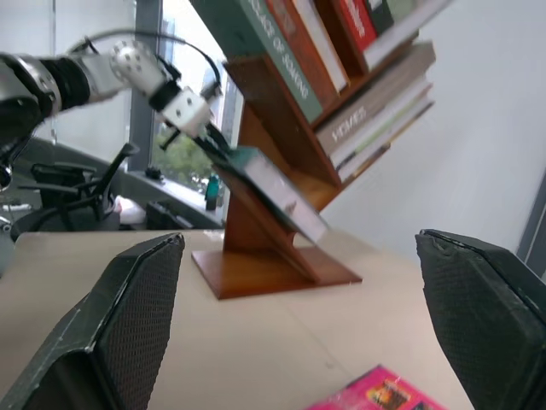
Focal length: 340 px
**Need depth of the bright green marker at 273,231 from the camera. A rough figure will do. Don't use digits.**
not in the image

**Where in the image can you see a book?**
273,183

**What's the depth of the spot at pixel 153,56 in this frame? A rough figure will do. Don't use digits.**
four hundred thirty-nine millimetres

